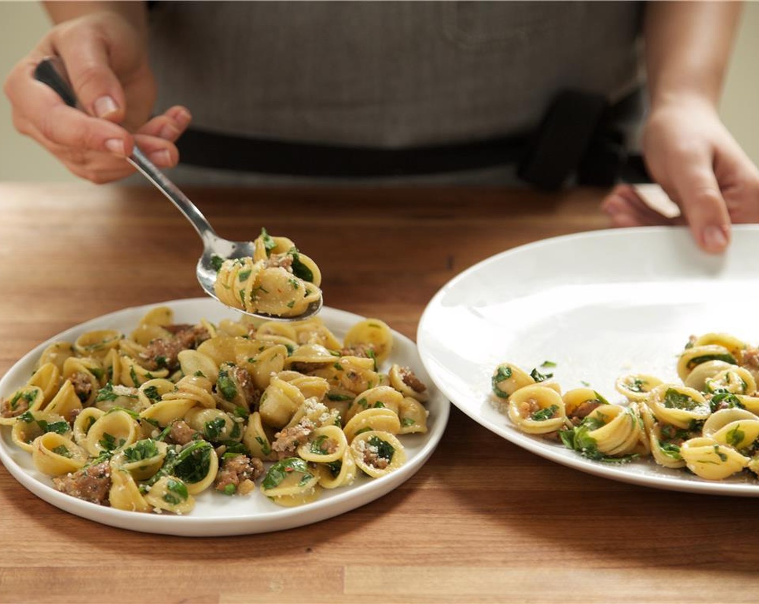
Operator: How wide is the pile of pasta seen at x=269, y=279 where the fingers would close on it?
Robot: about 51 mm
Operator: Report the depth value at the black apron strap.
Robot: about 935 mm
